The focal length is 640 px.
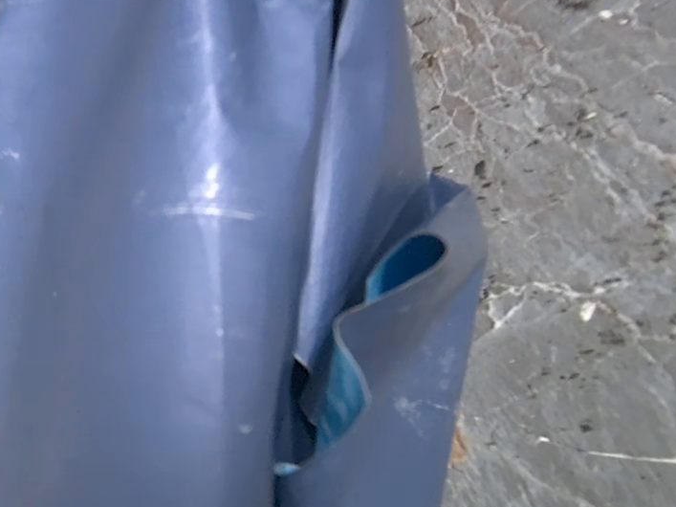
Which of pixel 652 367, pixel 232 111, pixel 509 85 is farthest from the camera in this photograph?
pixel 509 85

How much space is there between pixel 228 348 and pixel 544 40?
10.7cm

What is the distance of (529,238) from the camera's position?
144 millimetres

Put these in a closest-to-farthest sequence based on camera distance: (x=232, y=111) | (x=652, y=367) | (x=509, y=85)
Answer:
(x=232, y=111)
(x=652, y=367)
(x=509, y=85)

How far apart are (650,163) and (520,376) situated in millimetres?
41

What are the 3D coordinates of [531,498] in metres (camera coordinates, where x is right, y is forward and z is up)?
(0.032, 0.130, -0.042)

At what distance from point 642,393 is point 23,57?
118 mm

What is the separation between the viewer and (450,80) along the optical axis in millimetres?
160

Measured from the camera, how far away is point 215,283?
0.08 metres

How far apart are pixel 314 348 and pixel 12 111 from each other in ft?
0.21

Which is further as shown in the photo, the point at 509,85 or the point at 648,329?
the point at 509,85

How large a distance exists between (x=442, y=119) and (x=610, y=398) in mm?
62

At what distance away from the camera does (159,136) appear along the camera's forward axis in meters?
0.08

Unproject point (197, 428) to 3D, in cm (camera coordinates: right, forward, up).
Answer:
(-1.5, 7.0, -1.8)

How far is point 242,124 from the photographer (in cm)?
8.3

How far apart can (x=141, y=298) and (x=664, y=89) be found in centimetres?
10.9

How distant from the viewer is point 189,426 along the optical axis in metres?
0.07

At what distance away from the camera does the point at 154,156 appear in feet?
0.26

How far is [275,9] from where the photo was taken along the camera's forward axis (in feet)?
0.29

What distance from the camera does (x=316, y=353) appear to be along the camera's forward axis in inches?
3.29

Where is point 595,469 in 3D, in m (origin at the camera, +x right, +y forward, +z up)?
(0.041, 0.129, -0.036)

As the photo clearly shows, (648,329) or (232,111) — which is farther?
(648,329)
